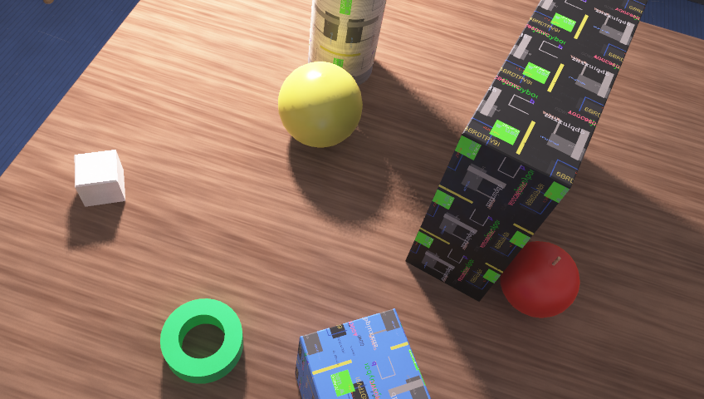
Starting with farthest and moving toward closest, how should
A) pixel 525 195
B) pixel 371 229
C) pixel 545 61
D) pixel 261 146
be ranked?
pixel 261 146, pixel 371 229, pixel 545 61, pixel 525 195

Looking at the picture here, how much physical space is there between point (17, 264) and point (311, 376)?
257 mm

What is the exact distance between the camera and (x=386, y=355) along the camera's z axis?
351 mm

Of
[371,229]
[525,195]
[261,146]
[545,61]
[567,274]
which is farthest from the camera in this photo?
[261,146]

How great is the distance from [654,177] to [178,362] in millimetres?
464

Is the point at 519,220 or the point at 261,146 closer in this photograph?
the point at 519,220

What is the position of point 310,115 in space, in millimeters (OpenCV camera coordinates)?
(-34, -69, 477)

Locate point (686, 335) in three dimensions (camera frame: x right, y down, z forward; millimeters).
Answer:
(276, 112, 476)

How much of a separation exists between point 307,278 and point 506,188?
0.184 m

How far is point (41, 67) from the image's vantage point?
5.099 ft

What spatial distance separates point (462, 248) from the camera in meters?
0.425

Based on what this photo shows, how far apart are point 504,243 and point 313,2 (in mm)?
277

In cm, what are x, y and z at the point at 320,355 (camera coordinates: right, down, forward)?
(-1.9, 9.3, 34.7)

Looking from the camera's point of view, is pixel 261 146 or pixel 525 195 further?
pixel 261 146

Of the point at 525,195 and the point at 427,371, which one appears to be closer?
the point at 525,195

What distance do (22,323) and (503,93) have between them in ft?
1.217

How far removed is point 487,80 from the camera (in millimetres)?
605

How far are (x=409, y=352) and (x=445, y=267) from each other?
11.5cm

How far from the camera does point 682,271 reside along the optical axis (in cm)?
50.8

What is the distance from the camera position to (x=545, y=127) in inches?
13.63

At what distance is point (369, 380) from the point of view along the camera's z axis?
342 millimetres

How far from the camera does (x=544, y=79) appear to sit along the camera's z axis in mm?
368

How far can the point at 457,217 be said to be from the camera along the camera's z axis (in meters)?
0.399
